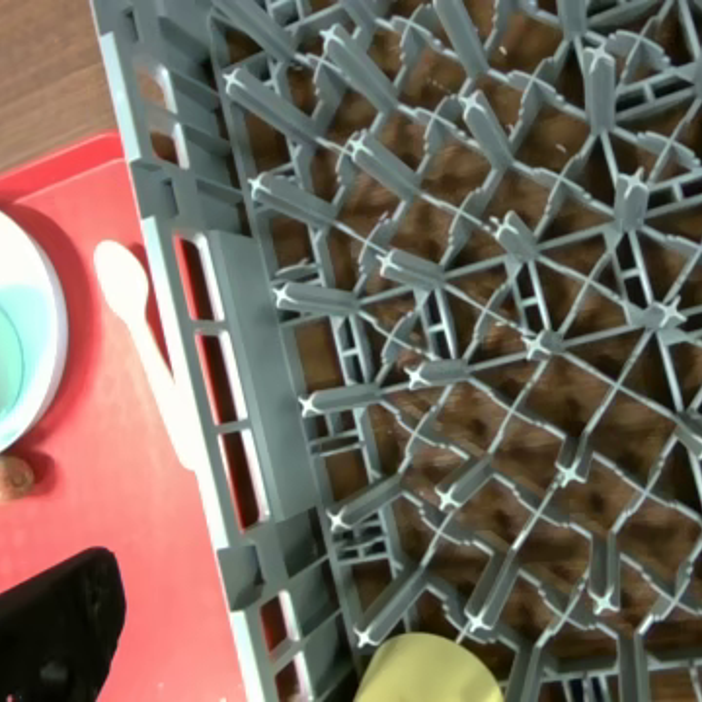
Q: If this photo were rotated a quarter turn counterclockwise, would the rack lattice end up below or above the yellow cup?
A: above
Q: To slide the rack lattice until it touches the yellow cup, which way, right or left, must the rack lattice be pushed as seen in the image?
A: left
